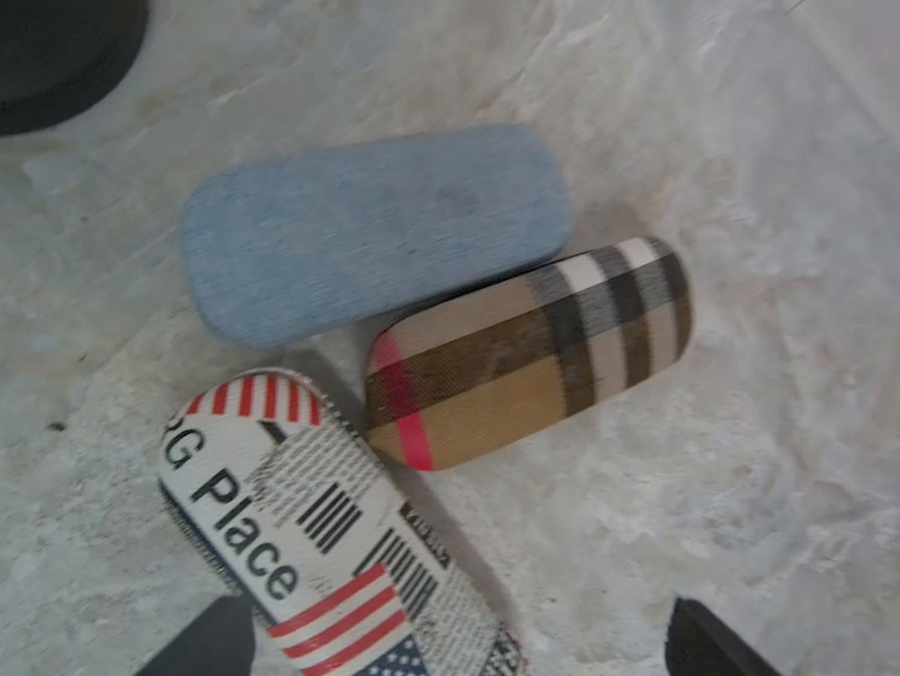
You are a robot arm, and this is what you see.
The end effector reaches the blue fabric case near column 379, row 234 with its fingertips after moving 3.2 cm to the left, 2.9 cm up and 12.1 cm forward.
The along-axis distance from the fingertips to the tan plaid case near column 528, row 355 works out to 11.0 cm.
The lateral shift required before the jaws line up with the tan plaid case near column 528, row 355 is 2.5 cm to the right.
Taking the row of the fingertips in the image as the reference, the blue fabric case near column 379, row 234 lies above it.
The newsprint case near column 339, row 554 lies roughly 8.4 cm from the fingertips.
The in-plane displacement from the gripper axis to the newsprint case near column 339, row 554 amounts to 4.0 cm to the left and 5.0 cm down.
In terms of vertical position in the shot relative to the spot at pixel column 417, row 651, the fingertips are further up.
